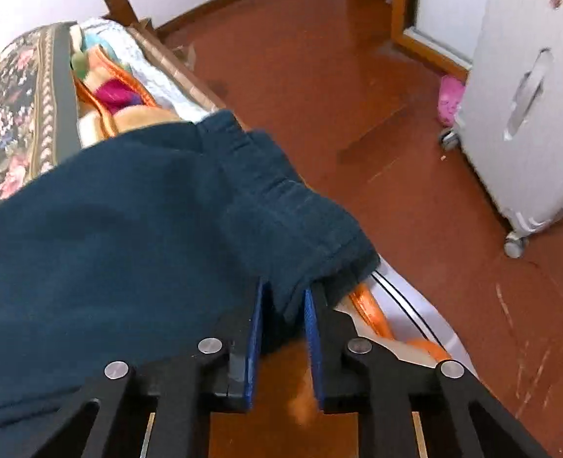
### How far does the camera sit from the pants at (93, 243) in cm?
12.9 cm

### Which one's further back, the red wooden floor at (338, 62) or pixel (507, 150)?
The red wooden floor at (338, 62)

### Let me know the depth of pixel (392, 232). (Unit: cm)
66.9 cm

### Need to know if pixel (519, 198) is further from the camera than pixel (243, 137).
Yep

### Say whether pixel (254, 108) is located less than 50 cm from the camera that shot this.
Nope

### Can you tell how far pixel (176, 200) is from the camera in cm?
14.9 cm

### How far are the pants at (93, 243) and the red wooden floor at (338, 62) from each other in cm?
107.5 cm

